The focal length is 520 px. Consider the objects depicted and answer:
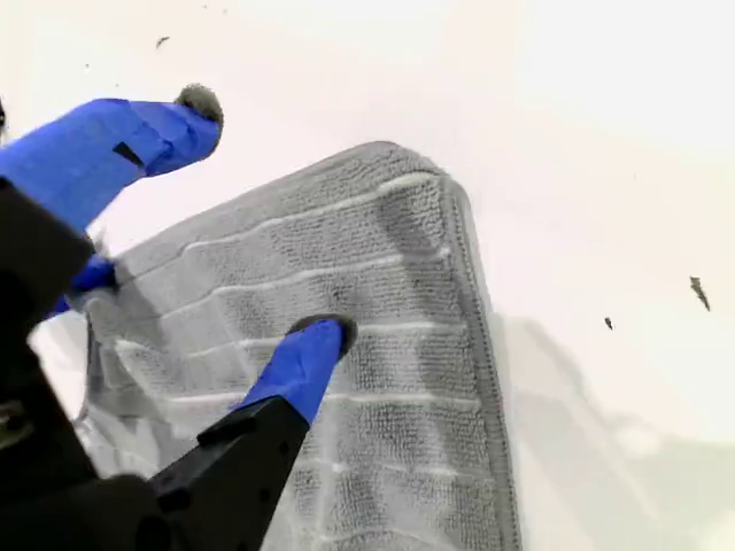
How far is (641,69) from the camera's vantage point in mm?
120

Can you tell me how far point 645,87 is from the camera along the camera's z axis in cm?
12.0

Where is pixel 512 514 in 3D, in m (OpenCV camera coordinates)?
(0.041, 0.069, 0.150)

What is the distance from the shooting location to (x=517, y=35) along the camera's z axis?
0.137m

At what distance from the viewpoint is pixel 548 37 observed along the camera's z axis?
132mm

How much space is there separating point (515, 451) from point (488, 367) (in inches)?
0.98

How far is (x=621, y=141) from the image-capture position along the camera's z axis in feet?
0.407

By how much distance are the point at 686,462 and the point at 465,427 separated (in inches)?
2.16

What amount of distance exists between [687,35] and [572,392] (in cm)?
8.9

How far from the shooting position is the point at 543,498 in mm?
145

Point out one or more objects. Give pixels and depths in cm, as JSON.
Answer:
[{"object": "towel", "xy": [391, 380], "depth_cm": 16.1}]

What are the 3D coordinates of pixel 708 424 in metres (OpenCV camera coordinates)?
(0.077, 0.034, 0.119)

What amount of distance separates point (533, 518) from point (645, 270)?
0.076m

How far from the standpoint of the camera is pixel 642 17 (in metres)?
0.119

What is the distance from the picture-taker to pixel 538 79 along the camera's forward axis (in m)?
0.135
